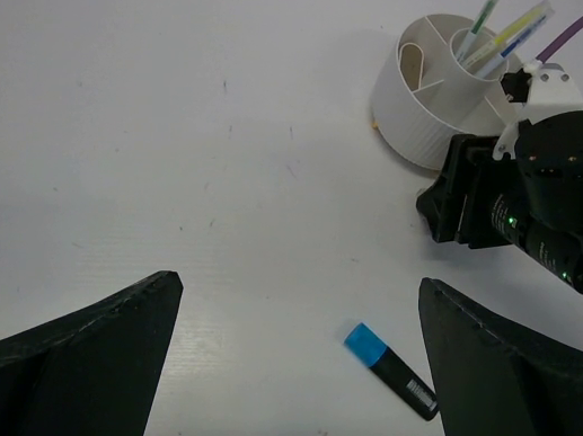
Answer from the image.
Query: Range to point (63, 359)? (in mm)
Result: about 85 mm
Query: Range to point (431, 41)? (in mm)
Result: about 452 mm
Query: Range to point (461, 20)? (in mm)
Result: about 461 mm
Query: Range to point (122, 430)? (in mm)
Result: about 109 mm
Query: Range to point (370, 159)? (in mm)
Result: about 482 mm
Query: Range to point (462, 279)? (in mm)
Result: about 450 mm
